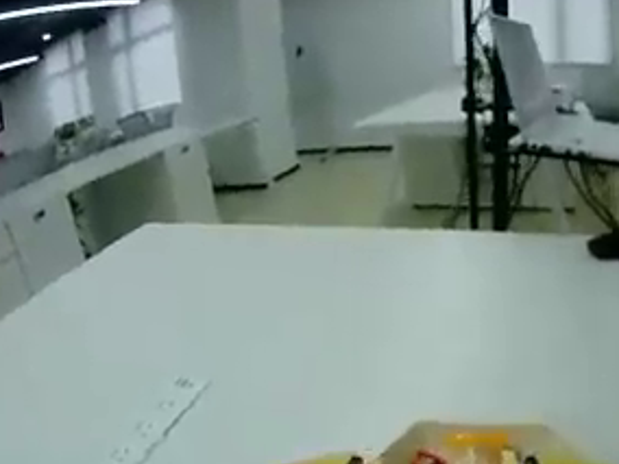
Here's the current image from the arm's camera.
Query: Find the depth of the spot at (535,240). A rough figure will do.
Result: ~70 cm
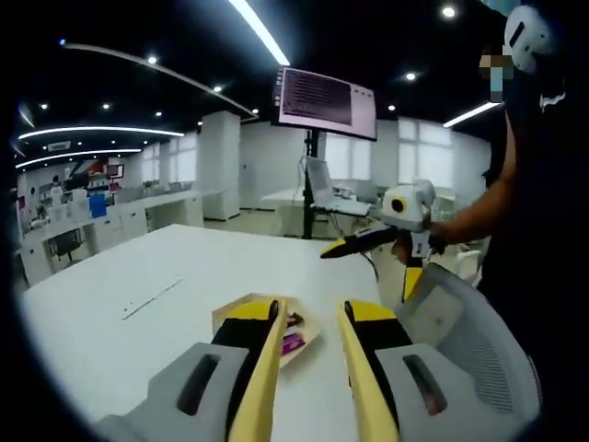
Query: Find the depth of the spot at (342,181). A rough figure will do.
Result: ~437 cm
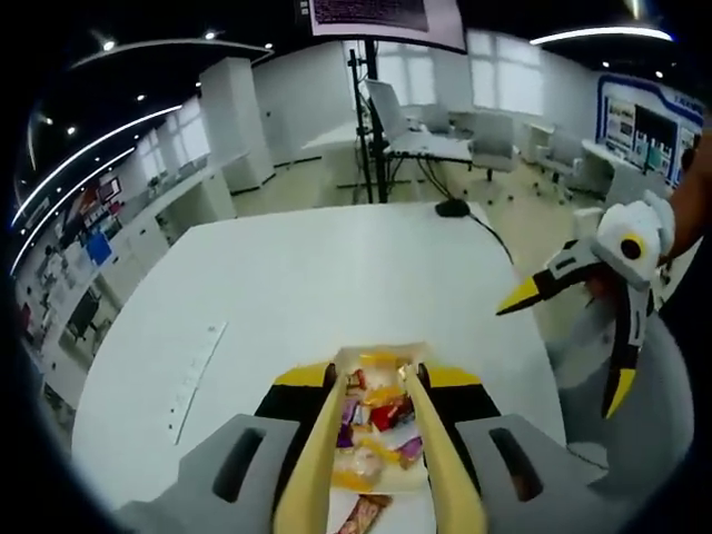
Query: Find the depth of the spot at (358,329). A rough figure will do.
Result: ~37 cm
